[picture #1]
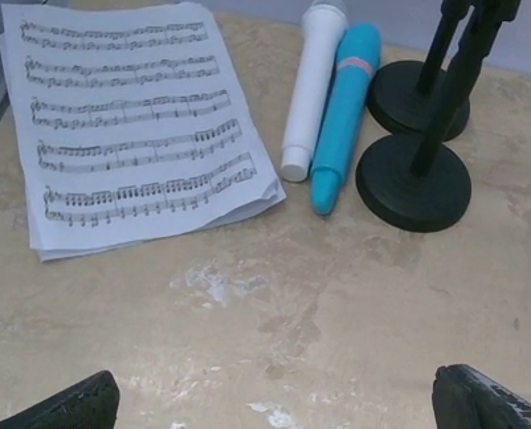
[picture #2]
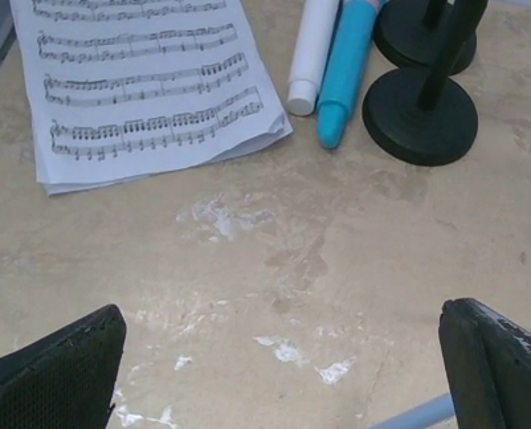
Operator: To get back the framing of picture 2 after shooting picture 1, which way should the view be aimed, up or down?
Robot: down
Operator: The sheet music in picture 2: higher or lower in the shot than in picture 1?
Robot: higher
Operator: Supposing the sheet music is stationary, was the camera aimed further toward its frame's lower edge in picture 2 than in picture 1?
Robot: yes
